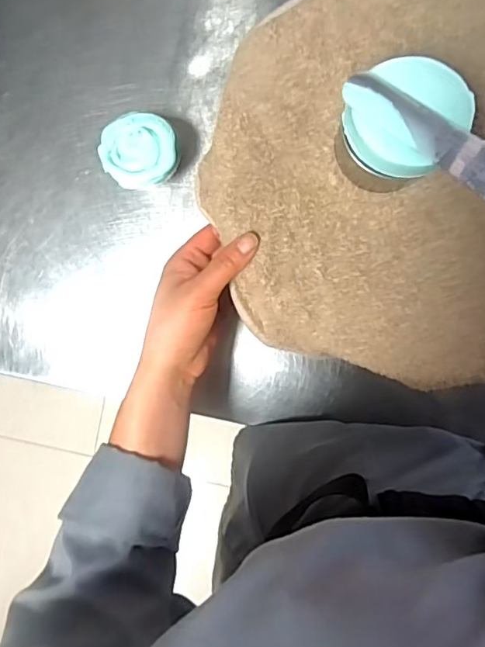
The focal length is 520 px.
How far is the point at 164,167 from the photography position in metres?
0.42

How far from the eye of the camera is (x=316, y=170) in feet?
1.13

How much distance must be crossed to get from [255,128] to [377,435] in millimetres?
254

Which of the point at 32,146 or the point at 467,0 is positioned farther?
the point at 32,146

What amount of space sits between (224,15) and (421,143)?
30.4 centimetres

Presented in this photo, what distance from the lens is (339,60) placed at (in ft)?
1.09

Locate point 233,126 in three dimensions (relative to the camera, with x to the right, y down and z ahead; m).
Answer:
(-0.006, -0.138, 0.342)

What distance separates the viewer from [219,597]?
218 millimetres

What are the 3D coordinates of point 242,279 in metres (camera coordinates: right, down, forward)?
(0.000, -0.033, 0.360)

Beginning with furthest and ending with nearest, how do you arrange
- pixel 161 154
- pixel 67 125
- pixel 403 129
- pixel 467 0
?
pixel 67 125
pixel 161 154
pixel 467 0
pixel 403 129

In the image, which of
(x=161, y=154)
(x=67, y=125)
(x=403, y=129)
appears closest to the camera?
(x=403, y=129)

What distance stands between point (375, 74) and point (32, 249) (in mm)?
363

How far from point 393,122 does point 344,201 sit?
0.300ft

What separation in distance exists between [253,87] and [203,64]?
0.15 meters

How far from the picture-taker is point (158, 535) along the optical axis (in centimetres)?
35.6

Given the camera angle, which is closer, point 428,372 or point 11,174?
point 428,372

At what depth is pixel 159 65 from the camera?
0.47m

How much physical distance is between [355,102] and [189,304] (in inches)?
6.45

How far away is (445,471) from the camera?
1.226ft

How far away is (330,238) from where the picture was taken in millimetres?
350

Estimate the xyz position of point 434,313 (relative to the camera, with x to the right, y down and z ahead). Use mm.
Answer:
(128, -9, 351)

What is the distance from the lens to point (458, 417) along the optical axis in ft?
2.37
